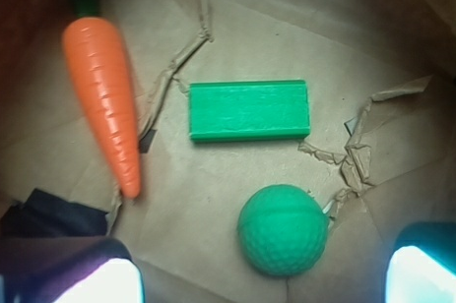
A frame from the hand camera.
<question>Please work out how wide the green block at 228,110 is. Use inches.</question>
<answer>1.2 inches</answer>
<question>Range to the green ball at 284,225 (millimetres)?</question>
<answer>137 millimetres</answer>
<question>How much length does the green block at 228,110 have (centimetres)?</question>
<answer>6.0 centimetres</answer>
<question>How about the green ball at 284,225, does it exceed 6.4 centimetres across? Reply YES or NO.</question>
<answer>NO</answer>
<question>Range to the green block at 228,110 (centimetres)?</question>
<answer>16.5 centimetres</answer>
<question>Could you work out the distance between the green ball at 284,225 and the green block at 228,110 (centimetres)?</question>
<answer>6.4 centimetres</answer>
